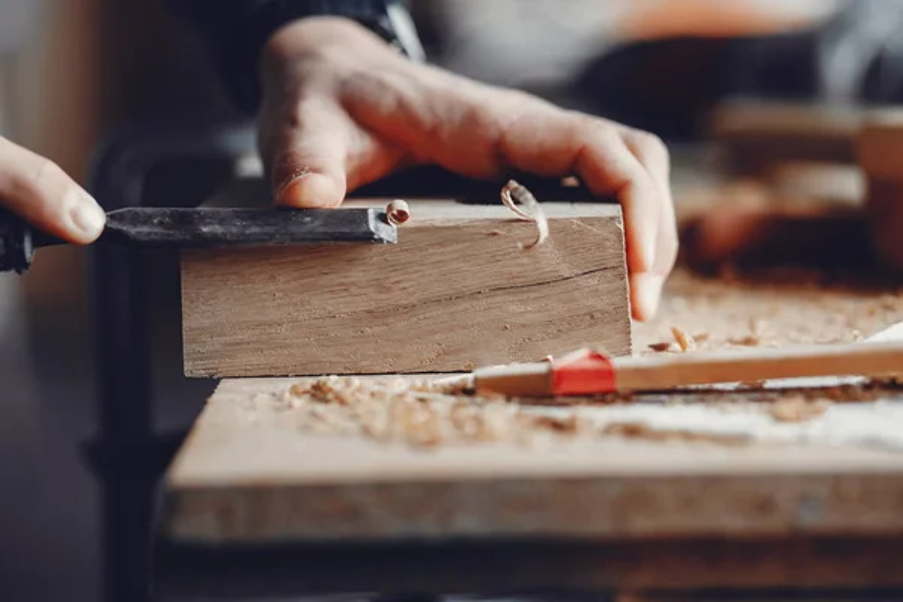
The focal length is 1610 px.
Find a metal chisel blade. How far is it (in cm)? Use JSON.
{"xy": [243, 226], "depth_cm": 47.7}
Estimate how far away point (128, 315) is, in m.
0.671
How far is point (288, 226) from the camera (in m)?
0.478
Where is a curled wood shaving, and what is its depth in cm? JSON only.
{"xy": [532, 215], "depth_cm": 48.8}
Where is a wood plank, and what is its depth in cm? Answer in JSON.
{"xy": [411, 297], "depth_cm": 49.0}
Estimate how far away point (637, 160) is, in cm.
53.6
